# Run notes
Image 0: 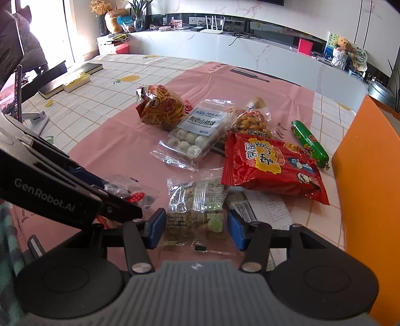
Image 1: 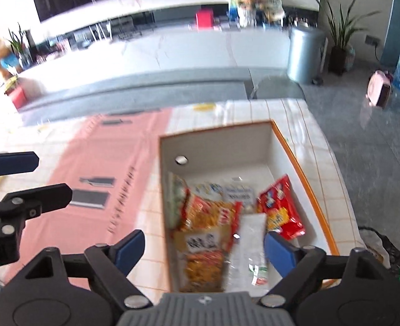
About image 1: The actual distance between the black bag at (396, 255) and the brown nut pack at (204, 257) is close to 0.570 m.
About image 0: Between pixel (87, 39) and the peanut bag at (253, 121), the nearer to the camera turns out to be the peanut bag at (253, 121).
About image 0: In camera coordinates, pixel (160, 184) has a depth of 0.196 m.
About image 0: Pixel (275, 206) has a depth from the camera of 0.168 m.
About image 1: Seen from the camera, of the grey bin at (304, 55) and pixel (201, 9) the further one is pixel (201, 9).
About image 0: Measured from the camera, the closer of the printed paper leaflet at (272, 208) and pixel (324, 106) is the printed paper leaflet at (272, 208).
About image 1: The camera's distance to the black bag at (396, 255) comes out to 0.436 m.
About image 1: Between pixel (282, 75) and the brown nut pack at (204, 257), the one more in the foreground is the brown nut pack at (204, 257).
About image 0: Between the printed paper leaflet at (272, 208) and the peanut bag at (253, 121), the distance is 0.123 m.
